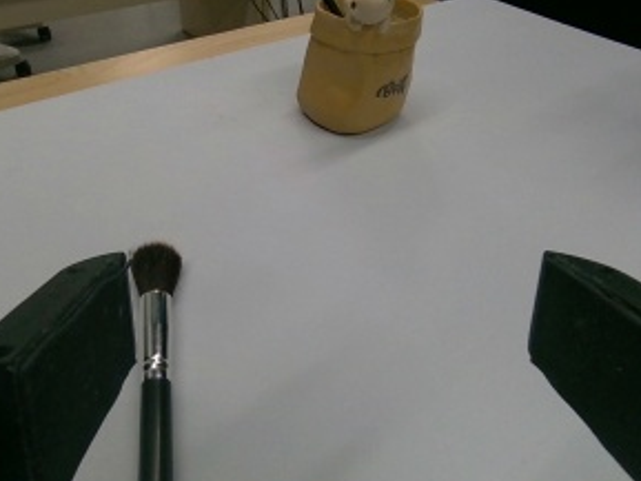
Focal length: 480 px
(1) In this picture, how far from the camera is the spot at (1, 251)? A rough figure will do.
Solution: About 24 centimetres
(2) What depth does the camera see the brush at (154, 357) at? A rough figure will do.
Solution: About 19 centimetres
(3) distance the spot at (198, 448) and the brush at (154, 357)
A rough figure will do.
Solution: About 4 centimetres
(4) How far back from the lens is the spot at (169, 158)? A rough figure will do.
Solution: About 32 centimetres
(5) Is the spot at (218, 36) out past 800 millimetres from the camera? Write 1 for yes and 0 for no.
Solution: 0
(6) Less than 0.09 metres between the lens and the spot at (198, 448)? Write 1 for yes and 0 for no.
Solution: 0
